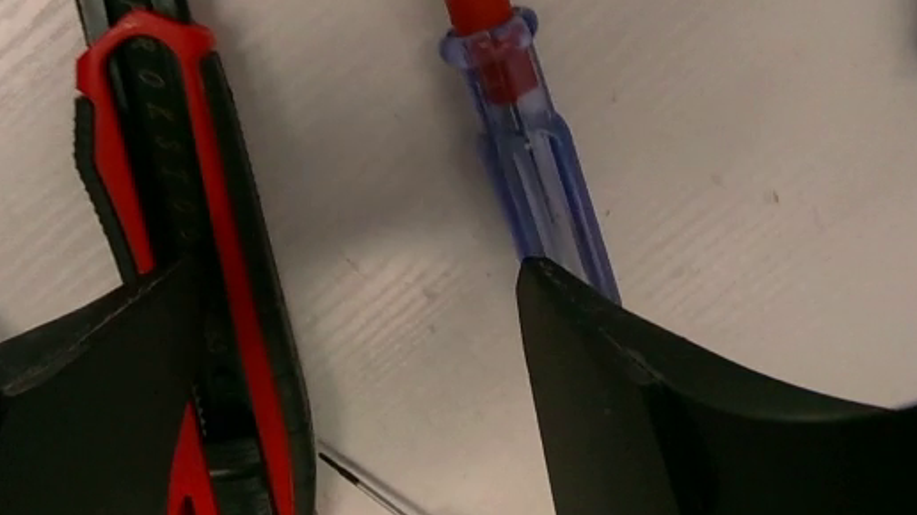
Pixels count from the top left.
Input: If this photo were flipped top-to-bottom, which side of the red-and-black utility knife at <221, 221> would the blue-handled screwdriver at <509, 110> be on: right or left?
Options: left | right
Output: right
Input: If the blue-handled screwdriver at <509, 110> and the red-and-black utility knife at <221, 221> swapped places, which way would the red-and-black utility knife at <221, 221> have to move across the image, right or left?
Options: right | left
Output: right
